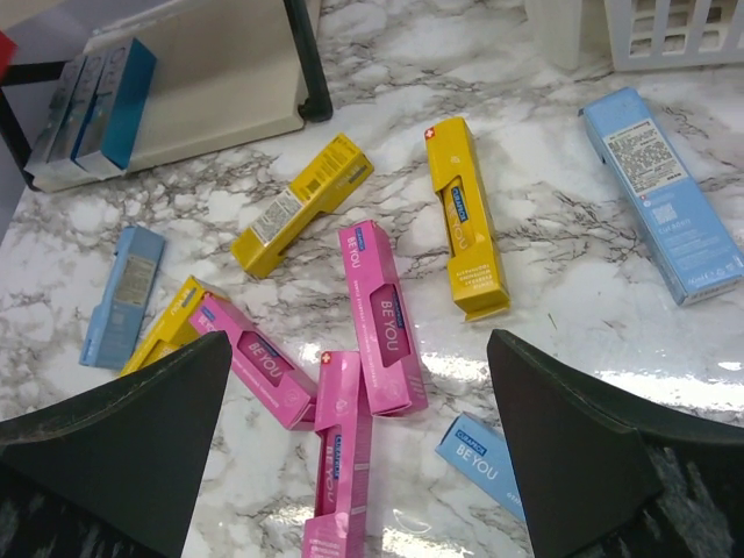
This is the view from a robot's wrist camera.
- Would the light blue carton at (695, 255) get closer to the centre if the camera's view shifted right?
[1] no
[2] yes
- 2
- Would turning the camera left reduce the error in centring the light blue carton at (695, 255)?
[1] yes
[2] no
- 2
